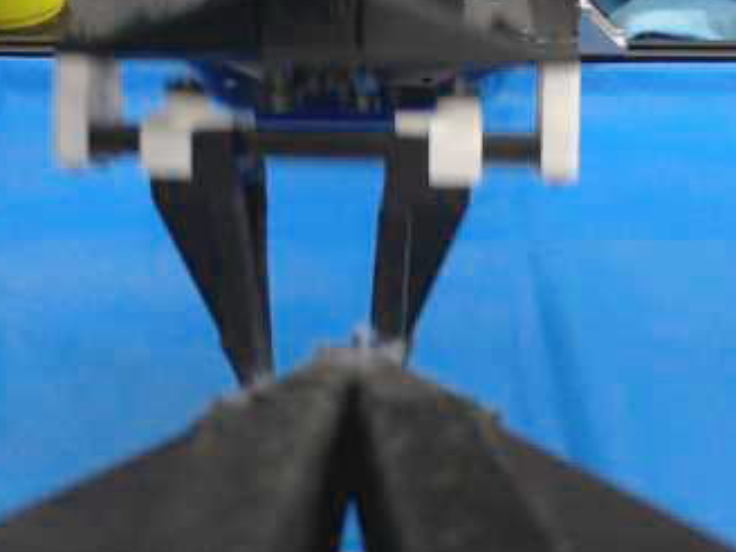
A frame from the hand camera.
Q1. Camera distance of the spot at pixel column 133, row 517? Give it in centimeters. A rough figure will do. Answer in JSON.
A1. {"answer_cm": 8}

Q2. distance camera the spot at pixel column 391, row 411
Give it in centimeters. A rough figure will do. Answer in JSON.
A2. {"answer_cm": 10}

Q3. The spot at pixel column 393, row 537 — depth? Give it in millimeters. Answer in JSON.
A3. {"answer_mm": 81}

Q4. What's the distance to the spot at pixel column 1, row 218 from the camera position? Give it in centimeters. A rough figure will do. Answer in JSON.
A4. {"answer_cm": 69}

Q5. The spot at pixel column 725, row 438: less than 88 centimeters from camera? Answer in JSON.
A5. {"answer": true}

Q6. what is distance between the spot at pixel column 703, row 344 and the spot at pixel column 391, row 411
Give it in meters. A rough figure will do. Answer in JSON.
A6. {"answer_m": 0.53}

